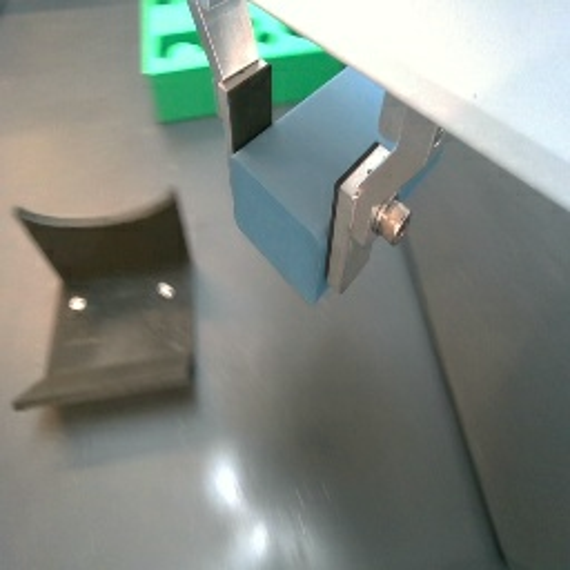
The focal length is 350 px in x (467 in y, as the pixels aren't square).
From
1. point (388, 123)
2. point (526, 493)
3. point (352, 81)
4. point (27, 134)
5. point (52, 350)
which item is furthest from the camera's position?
point (27, 134)

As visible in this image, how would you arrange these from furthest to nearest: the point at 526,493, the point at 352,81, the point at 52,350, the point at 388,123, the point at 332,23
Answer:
the point at 52,350
the point at 526,493
the point at 352,81
the point at 388,123
the point at 332,23

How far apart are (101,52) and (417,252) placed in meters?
0.454

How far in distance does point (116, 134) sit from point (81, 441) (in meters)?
0.266

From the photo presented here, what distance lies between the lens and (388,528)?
0.243 meters

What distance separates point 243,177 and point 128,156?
304mm

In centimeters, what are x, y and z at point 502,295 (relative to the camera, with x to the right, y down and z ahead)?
(17.0, 0.6, 26.2)

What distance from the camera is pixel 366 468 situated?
25.9cm

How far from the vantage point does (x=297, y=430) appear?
0.270 metres

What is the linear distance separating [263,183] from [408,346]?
0.216 meters

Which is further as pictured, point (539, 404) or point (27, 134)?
point (27, 134)

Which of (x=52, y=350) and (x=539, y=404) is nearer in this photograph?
(x=539, y=404)

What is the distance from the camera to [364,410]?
27.7 cm

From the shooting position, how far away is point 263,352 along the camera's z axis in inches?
11.64

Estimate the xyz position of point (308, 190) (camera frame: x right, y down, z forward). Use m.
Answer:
(0.011, -0.026, 0.130)

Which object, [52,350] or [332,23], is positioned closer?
[332,23]

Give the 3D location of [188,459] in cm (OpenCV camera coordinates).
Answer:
(-6.8, 9.8, 26.0)

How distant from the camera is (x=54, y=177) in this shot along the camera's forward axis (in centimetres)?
37.5

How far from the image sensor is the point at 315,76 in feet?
1.361

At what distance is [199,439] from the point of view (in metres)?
0.266

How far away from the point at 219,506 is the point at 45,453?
0.445 ft

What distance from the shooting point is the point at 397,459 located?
0.262 meters
